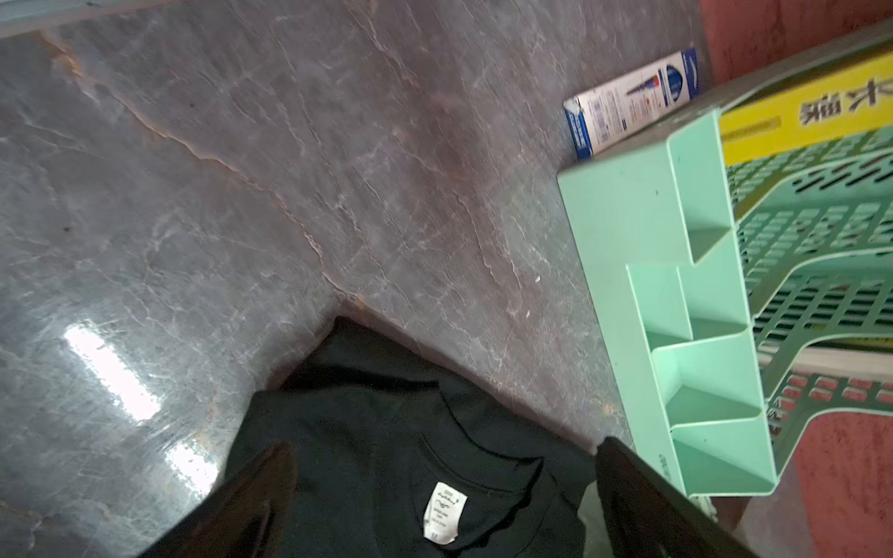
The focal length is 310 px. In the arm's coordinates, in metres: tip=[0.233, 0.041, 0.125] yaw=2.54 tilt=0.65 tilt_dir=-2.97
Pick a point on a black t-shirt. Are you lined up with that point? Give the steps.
Black t-shirt: at (389, 427)
Going straight down, the gripper lands at: (356, 357)
Gap right in the image: about 0.021 m
Gap up in the image: about -0.046 m
Image right, in the arm's axes = (cos(yaw), sin(yaw)) = (cos(2.54), sin(2.54)) = (-0.824, 0.566)
Image up, in the arm's axes = (-sin(yaw), cos(yaw)) = (-0.566, -0.824)
Move = gap right * image right + gap up * image up = 0.021 * (-0.824, 0.566) + (-0.046) * (-0.566, -0.824) = (0.009, 0.050) m
Goal = tip + move = (0.233, 0.041) + (0.009, 0.050) = (0.242, 0.091) m
Distance to move = sqrt(0.009^2 + 0.050^2) = 0.051 m
Lined up (within 0.02 m)? 0.051 >= 0.02, so no
